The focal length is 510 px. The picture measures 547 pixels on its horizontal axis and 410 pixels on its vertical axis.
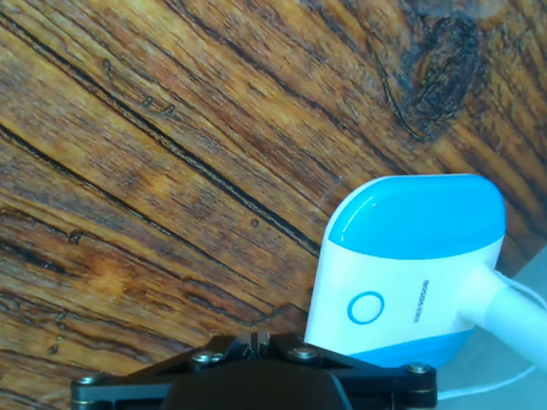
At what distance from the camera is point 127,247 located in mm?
298

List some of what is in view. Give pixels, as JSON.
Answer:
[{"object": "round ring button", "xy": [365, 308]}]

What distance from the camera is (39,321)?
293 mm

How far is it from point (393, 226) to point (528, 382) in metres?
0.192

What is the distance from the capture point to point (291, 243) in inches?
13.70

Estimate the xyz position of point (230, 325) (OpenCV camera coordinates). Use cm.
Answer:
(-2.9, 8.2, 35.3)

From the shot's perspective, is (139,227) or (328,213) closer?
(139,227)

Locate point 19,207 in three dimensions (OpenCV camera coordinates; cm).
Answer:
(-13.0, 0.1, 26.4)

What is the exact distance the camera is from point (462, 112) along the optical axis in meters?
0.367

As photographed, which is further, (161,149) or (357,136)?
(357,136)

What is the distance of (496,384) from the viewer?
0.417 m

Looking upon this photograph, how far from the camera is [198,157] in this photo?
295 millimetres

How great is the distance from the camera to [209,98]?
28.4cm

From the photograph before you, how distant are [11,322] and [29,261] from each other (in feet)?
0.128

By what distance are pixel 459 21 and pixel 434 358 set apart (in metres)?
0.251

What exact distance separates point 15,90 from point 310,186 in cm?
17.9

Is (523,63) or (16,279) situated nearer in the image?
(16,279)

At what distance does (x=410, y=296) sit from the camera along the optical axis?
0.365 m
